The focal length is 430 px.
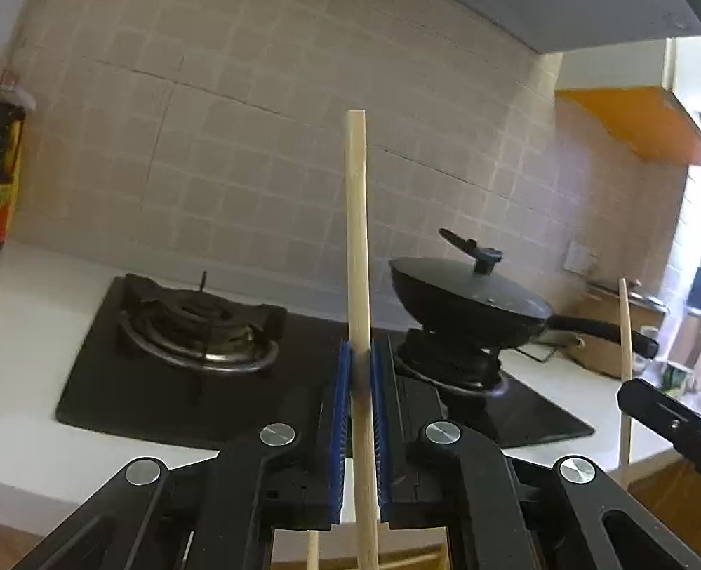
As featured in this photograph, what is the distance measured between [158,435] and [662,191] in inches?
61.02

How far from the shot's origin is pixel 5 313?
40.5 cm

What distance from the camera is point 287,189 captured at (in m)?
0.830

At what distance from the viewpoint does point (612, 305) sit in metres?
1.004

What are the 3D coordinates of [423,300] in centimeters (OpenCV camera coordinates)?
(11.1, 2.4, 65.2)

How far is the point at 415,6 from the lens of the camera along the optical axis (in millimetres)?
801

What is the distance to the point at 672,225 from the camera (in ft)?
3.700

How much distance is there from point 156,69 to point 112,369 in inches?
22.07

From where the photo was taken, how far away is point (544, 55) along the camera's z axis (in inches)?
37.55

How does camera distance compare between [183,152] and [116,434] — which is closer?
[116,434]

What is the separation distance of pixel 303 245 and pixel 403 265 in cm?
25.9

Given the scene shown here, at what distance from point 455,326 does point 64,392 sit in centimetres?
52.7

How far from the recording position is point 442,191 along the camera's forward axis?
0.963 m

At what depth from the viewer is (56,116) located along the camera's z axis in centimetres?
61.7

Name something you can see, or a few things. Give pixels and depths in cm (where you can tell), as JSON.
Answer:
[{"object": "lidded wok", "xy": [469, 298], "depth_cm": 59.6}, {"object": "hob", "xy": [195, 376], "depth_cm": 45.8}, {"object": "chopstick", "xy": [358, 270]}]

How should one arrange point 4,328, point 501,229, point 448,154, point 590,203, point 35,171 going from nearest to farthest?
point 4,328 → point 35,171 → point 448,154 → point 501,229 → point 590,203

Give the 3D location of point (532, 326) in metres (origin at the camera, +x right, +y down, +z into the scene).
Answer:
(0.271, 0.065, 0.602)

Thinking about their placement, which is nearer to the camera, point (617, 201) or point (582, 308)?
point (582, 308)
